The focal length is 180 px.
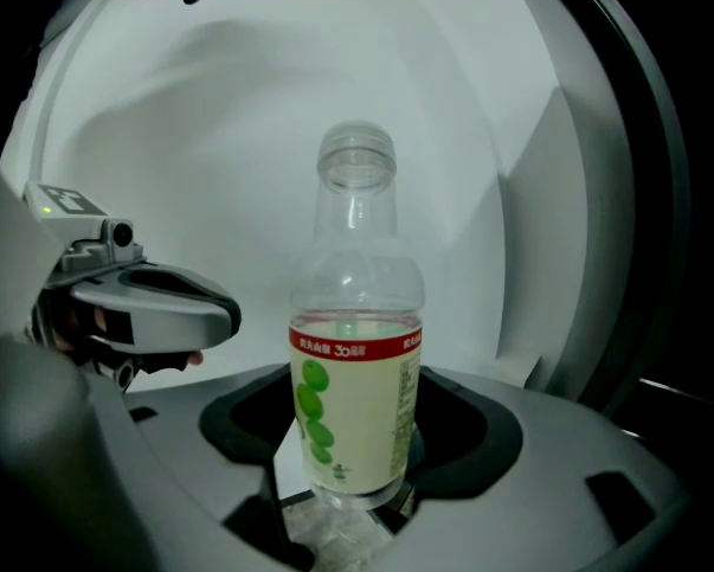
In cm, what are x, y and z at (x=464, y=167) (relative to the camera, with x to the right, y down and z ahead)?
(24.3, -26.7, 32.1)

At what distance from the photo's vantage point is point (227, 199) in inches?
9.07

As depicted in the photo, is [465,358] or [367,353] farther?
[465,358]

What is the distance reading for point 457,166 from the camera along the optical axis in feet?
1.09

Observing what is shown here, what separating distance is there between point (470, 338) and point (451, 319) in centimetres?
7.9

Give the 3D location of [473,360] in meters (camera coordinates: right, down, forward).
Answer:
(0.352, 0.229, 0.465)

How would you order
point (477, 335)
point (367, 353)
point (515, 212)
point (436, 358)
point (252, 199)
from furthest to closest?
point (436, 358) → point (477, 335) → point (515, 212) → point (252, 199) → point (367, 353)

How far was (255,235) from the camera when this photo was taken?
0.26 metres

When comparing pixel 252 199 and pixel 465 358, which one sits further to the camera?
pixel 465 358

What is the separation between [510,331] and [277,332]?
58.2 cm

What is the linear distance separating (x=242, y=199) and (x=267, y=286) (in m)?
0.15

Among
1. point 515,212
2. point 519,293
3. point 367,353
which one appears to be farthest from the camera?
point 519,293

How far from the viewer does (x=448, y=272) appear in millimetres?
463

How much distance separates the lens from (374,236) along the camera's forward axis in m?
0.29

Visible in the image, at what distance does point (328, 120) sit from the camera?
0.864 feet

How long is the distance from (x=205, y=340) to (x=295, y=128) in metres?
0.35

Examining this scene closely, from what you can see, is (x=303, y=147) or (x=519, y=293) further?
(x=519, y=293)

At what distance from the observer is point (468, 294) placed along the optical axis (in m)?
0.43

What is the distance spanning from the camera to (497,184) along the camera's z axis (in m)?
0.28

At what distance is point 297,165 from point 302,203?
69mm

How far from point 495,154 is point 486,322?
0.40 m

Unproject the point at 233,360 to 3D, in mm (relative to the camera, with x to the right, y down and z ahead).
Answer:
(-226, 138, 278)

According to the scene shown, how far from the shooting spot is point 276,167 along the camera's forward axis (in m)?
0.25
